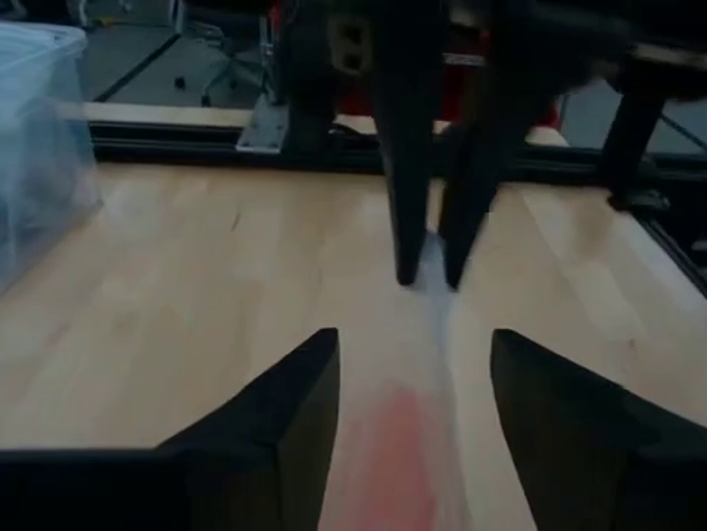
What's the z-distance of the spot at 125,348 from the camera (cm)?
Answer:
around 32.6cm
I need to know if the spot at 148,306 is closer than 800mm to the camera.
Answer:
yes
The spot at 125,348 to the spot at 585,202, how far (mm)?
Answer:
around 479mm
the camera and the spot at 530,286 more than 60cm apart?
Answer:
no
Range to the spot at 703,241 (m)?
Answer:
around 0.590m
